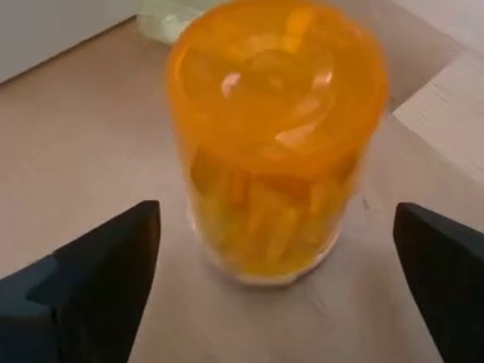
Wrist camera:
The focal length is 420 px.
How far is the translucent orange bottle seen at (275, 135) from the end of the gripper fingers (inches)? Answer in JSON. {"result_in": 1.8}
